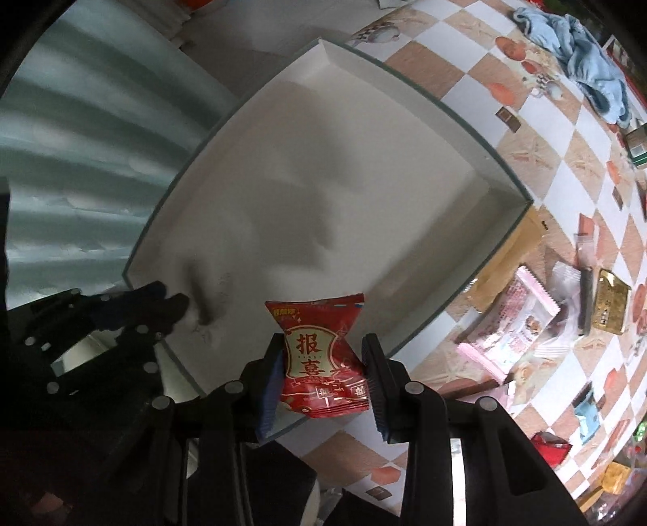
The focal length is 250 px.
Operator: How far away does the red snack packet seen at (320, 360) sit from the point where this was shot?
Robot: 101 mm
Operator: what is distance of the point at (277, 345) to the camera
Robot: 102 mm
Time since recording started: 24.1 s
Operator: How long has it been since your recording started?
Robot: It has been 24.1 seconds since the recording started.
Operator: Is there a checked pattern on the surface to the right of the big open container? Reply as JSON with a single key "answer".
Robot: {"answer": "yes"}
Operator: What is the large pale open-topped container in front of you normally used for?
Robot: Holding or storing things
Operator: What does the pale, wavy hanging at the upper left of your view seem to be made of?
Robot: It seems to be made of fabric.
